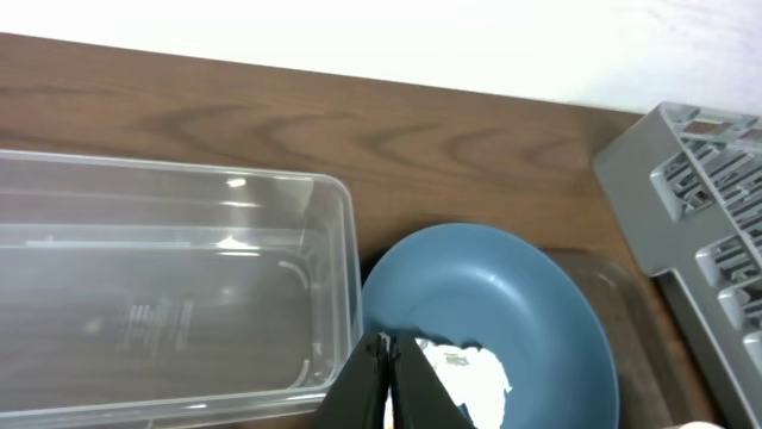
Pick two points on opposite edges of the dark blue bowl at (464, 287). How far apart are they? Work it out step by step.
Physical size: about 19.7 cm
Edges: (392, 248), (619, 409)
Size in pixels = sqrt((619 - 392)^2 + (409 - 248)^2) = 278 px
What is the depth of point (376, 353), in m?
0.082
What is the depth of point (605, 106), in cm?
55.8
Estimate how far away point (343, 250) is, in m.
0.223
